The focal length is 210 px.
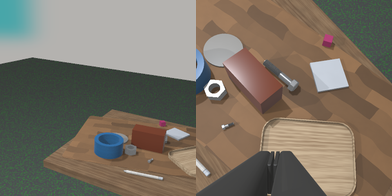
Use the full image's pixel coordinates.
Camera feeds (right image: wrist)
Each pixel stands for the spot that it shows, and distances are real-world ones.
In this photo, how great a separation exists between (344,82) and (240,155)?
0.925 ft

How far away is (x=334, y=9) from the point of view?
1.622m

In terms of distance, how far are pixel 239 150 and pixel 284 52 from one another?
0.250 m

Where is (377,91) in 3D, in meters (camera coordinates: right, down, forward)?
(0.200, -0.016, 0.493)

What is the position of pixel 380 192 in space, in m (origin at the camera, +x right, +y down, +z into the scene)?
(0.174, 0.190, 0.413)

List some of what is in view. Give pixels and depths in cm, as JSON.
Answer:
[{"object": "bolt", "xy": [227, 125], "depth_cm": 42.7}, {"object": "tile", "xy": [328, 75], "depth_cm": 49.0}, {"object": "tray", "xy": [316, 150], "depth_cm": 42.9}, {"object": "nut", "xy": [213, 85], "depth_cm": 45.2}, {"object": "block", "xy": [253, 80], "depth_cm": 40.1}]

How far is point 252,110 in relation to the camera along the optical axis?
451mm

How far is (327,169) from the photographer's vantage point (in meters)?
0.417

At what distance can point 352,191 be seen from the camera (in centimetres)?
39.9

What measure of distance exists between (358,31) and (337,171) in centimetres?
138.3

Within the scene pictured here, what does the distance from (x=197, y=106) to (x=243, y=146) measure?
0.132m

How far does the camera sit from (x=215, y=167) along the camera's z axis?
1.330 ft

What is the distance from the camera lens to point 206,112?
441 mm

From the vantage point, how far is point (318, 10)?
56.8 centimetres

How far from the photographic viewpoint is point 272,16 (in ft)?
1.788
